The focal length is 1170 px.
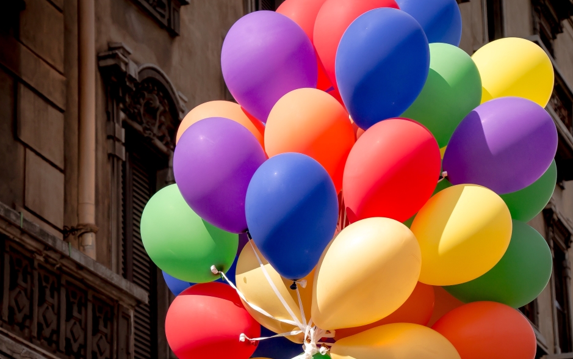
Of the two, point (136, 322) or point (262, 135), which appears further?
point (136, 322)

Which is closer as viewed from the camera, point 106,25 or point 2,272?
point 2,272

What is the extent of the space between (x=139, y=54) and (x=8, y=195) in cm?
257

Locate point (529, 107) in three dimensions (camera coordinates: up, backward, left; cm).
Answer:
(39, -639, -133)

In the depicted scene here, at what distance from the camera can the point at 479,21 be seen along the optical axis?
20.2 m

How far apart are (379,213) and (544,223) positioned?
15.2m

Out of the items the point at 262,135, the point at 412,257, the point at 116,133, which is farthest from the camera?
the point at 116,133

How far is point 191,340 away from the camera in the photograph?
6401 millimetres

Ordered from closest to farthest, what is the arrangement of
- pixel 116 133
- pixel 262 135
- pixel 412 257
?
pixel 412 257, pixel 262 135, pixel 116 133

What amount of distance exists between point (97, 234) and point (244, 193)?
3.70 metres

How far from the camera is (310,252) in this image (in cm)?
581

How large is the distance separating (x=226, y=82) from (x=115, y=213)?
3362mm

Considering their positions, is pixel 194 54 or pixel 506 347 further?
pixel 194 54

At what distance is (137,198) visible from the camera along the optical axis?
1074 cm

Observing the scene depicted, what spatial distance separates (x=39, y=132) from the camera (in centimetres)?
915

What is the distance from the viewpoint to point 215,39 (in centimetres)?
1208

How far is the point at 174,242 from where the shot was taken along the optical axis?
654cm

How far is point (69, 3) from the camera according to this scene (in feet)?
32.4

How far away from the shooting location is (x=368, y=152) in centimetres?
601

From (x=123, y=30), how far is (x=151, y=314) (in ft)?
8.47

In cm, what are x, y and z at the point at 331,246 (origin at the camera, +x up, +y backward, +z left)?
(-33, -583, -23)

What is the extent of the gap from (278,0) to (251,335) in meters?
7.87

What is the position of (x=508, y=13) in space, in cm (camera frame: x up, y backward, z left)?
(304, -2135, -404)
